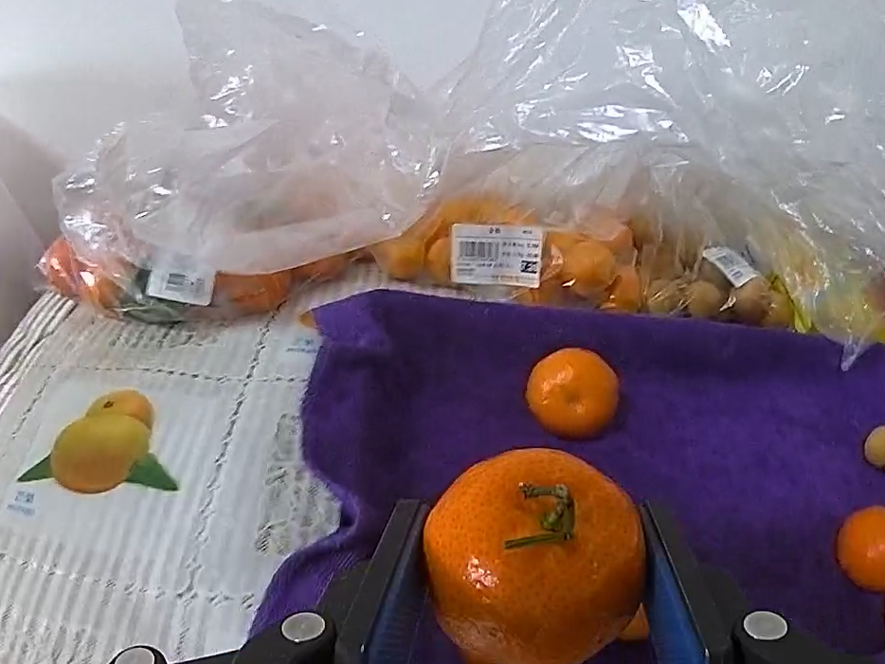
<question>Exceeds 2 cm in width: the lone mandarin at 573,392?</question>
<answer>Yes.</answer>
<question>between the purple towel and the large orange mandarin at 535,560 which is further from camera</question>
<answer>purple towel</answer>
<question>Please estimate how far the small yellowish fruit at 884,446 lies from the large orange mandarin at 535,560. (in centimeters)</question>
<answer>27.4</answer>
